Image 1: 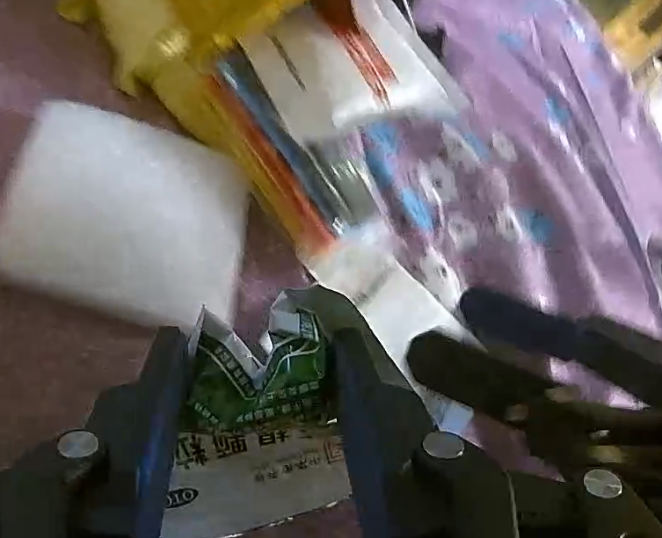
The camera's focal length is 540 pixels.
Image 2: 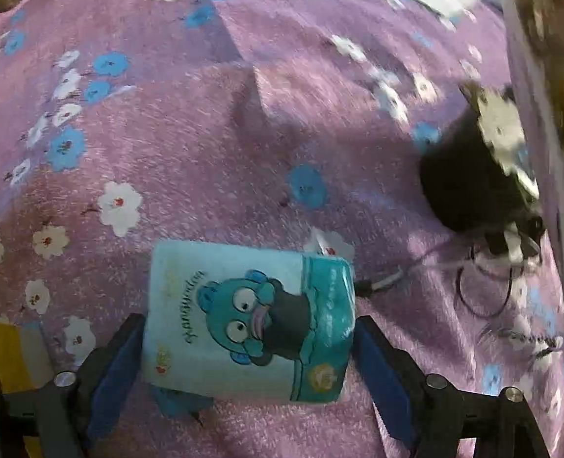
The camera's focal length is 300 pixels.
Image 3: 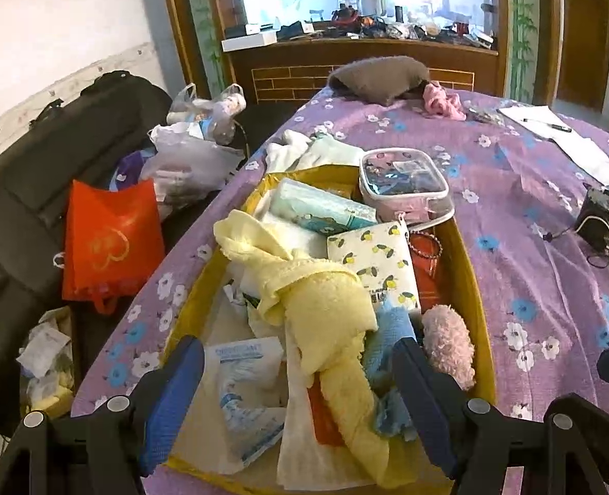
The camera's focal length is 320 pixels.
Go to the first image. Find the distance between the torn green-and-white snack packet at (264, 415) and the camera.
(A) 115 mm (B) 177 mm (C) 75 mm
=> (A) 115 mm
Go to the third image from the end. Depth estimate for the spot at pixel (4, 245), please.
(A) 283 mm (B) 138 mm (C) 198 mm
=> (B) 138 mm
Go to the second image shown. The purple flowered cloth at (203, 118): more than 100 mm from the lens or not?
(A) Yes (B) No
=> (A) Yes
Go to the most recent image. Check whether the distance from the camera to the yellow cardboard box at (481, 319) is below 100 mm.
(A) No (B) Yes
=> (A) No
